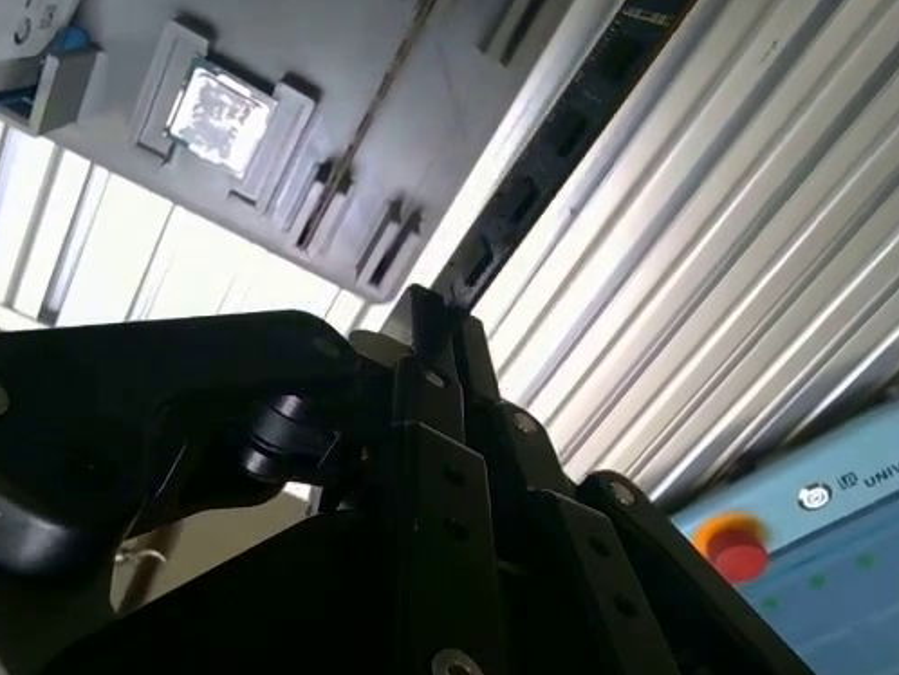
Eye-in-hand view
Is the processor chip seen at 221,116 narrow enough for the fingers, given they open to 8.6 cm? -> Yes.
Versus the red button seen at 739,556, is the processor chip seen at 221,116 further right or further left in the image? -> Left.
The processor chip seen at 221,116 is the goal: which vertical direction on screen gets the red button seen at 739,556 there? -> Up.
